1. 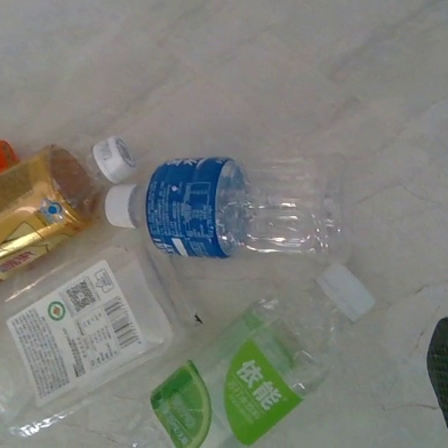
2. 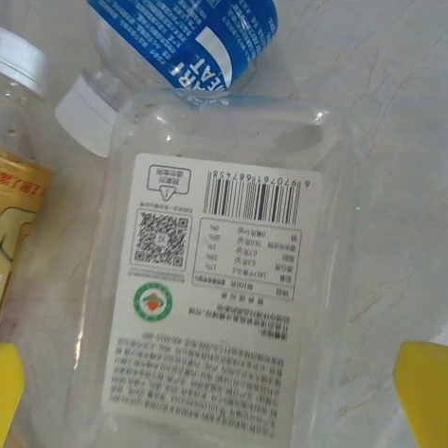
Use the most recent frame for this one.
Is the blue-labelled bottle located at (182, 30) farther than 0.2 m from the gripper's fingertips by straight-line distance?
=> No
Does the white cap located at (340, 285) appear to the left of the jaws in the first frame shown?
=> No
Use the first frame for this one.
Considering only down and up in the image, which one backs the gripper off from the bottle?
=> Up
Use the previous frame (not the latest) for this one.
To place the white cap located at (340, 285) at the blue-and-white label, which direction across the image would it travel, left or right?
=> Left
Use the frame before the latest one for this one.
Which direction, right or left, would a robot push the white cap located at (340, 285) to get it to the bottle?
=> Left
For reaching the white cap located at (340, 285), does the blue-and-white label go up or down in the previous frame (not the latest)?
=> Down
